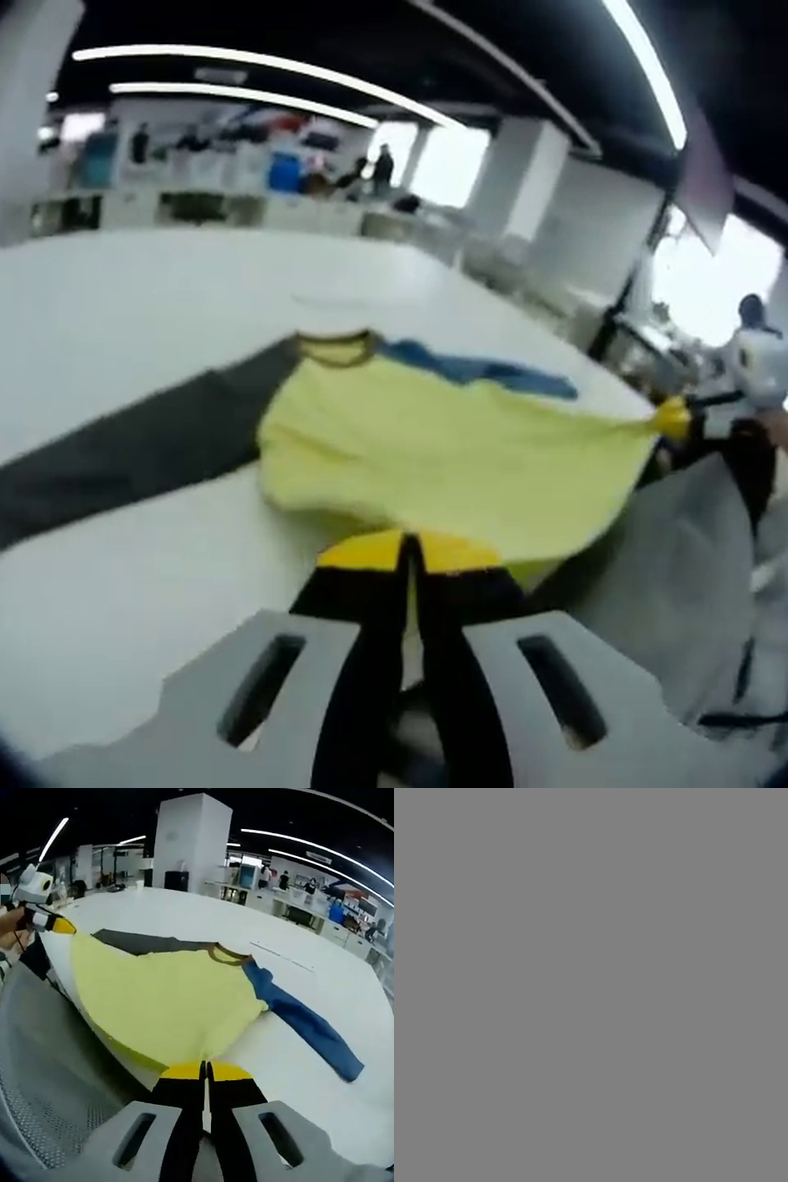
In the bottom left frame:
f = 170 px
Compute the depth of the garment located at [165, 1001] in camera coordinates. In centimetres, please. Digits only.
33.2

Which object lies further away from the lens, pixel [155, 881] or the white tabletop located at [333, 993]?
pixel [155, 881]

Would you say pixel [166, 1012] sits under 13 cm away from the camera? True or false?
False

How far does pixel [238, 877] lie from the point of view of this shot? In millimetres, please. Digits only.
2289

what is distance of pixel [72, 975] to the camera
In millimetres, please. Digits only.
387

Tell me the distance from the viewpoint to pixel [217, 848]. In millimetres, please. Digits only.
2550

